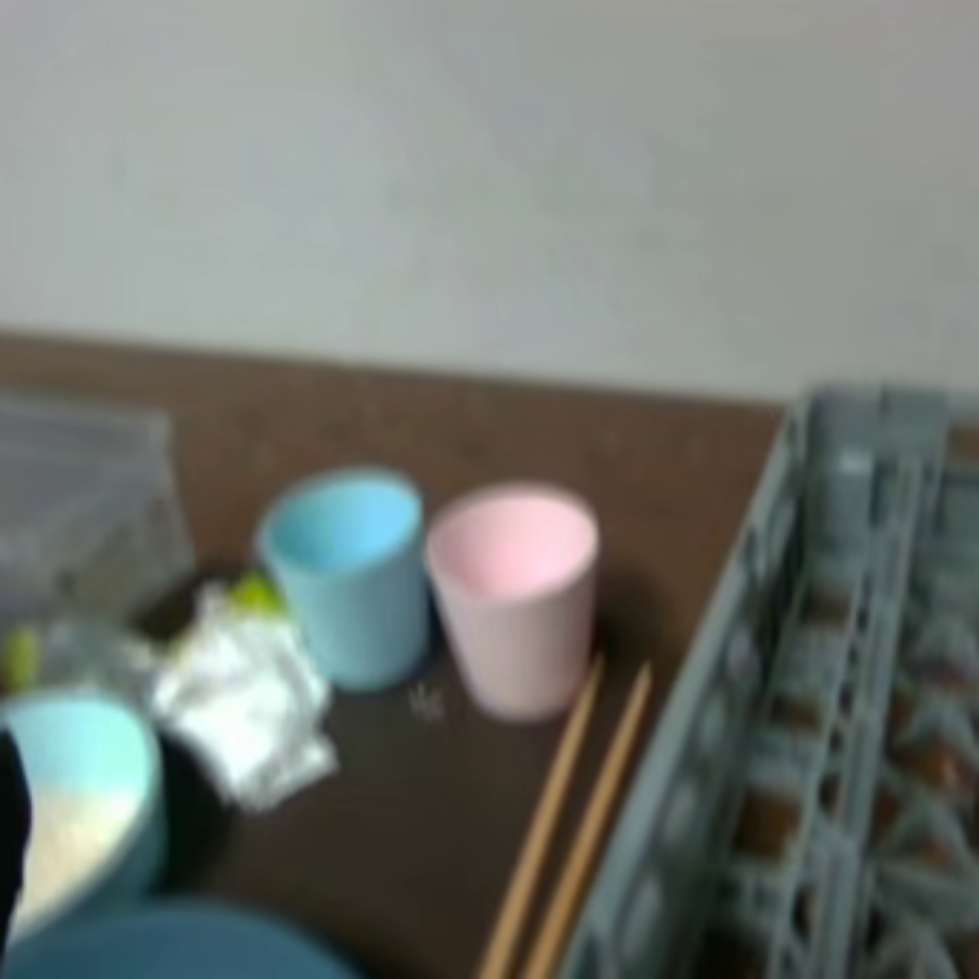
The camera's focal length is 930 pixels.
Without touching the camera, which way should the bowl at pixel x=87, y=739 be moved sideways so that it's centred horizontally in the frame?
right

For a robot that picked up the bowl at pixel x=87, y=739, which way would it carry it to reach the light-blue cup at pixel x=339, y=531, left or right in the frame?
right

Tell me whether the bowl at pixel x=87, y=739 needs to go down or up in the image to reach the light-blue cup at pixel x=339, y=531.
up

